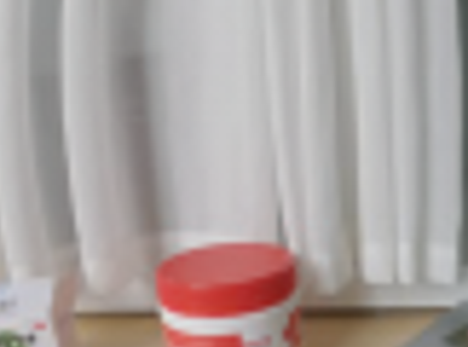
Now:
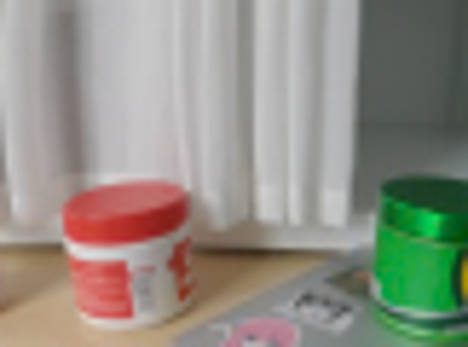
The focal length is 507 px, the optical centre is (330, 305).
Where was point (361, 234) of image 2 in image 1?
[467, 289]
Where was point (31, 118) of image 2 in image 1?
[103, 174]
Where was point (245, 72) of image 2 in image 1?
[345, 122]
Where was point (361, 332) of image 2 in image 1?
out of view
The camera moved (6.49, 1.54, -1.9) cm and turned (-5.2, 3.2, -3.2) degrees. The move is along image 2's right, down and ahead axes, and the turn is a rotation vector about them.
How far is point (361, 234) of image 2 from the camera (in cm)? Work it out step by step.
Match in image 1: (467, 289)
Lens distortion: small
Corrected for the turn = (467, 289) rotated by (5.2, -3.2, 3.2) degrees = (440, 250)
Parallax in x = 440 − 361 = 79 px
Pixels from centre = 440 − 330 = 110 px
Depth = (focal length × move right − pixels from centre × move ahead) / parallax = (507 × 6.49 − 110 × (-1.9)) / 79 = (3290.43 − (-209)) / 79 = 3499.43 / 79 = 44.3 cm
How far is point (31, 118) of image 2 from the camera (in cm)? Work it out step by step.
Match in image 1: (103, 174)
Lens distortion: too large to triangulate
Depth ≈ 35.1 cm
